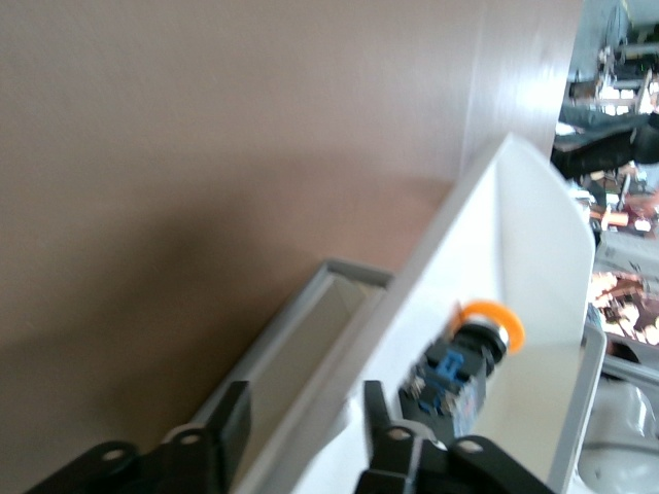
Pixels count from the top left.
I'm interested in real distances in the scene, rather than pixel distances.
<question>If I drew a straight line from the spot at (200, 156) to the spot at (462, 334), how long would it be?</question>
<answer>0.243 m</answer>
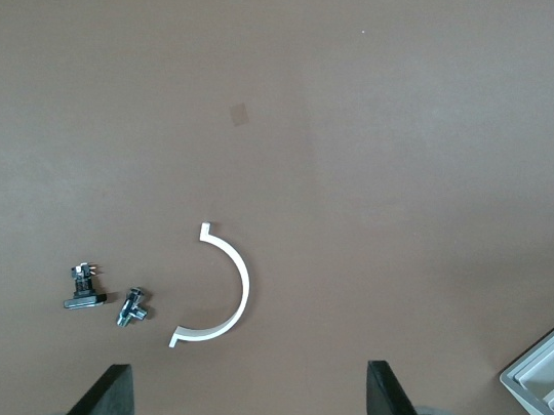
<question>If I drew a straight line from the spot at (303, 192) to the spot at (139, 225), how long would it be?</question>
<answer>0.250 m</answer>
